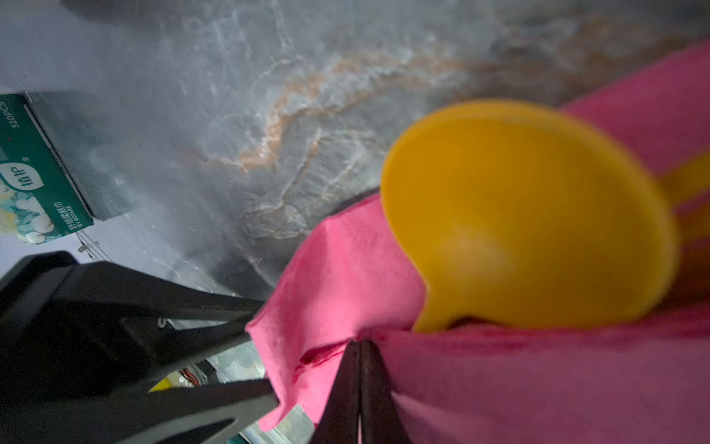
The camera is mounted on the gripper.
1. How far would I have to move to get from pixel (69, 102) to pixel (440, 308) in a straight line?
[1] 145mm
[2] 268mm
2
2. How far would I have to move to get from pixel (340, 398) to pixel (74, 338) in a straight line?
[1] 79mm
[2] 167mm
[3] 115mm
3
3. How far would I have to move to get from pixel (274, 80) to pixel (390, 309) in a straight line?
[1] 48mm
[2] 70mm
2
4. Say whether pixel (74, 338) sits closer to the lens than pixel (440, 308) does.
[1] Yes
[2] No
2
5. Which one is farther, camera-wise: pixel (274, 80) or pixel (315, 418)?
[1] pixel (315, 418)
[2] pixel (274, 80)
1
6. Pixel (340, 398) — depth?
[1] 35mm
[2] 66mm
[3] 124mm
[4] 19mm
2
